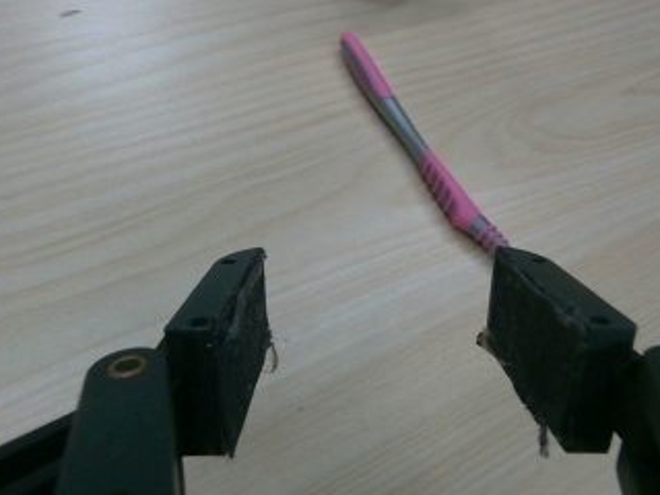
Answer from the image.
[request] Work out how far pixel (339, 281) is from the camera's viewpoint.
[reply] The depth is 16.3 cm.
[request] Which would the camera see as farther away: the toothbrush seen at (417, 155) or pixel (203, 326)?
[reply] The toothbrush seen at (417, 155) sits farther back.
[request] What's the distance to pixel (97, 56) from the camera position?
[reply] Pixel (97, 56) sits about 20.0 cm away.
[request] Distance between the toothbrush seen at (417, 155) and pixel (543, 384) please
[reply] ~12.6 cm
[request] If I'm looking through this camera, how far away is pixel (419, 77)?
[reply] 21.6 cm from the camera.
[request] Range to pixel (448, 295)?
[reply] It's roughly 16.4 cm from the lens.
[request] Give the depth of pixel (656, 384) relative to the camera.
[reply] It's about 6.0 cm away.
